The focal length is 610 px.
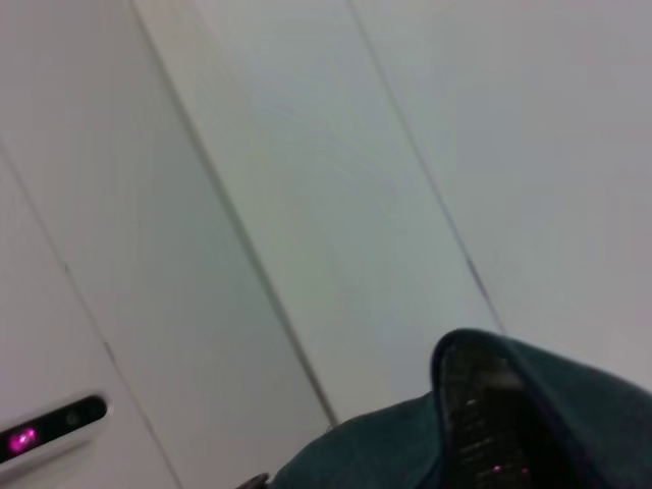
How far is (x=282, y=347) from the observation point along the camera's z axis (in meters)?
1.300

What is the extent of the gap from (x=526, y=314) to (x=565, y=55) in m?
0.272

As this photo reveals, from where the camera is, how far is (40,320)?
1204 millimetres

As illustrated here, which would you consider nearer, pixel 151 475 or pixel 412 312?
pixel 412 312

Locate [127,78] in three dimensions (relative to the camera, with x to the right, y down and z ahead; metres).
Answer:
(-0.414, -0.338, 1.253)

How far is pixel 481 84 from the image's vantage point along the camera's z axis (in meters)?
0.523

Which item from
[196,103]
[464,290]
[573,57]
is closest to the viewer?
[573,57]

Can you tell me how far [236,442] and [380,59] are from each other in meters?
0.908

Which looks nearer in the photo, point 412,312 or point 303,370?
point 412,312

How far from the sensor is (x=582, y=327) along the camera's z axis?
0.564 metres

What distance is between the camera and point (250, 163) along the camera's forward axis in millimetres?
1055

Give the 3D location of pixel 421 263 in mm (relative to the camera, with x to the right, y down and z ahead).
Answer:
(105, 20, 737)

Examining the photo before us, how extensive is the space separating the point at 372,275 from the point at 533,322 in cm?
28.3

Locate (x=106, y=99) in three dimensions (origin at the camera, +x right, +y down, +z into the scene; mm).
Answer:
(-453, -295, 1244)

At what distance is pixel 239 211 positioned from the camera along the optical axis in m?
1.230

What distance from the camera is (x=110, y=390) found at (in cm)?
122.2

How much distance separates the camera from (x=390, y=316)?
0.868 meters

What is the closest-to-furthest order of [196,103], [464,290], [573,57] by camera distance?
1. [573,57]
2. [464,290]
3. [196,103]

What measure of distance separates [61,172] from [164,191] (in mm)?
196

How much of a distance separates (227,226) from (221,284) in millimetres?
122

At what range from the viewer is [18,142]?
3.958ft

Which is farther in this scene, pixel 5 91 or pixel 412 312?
pixel 5 91

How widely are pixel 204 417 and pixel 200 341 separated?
0.151 metres
